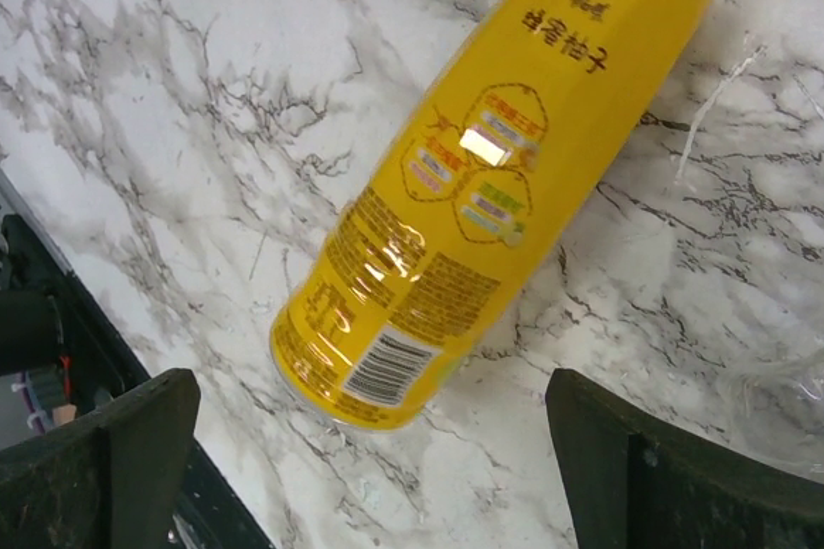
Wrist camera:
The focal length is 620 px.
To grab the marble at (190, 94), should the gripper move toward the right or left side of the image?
left
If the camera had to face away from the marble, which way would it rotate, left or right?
right
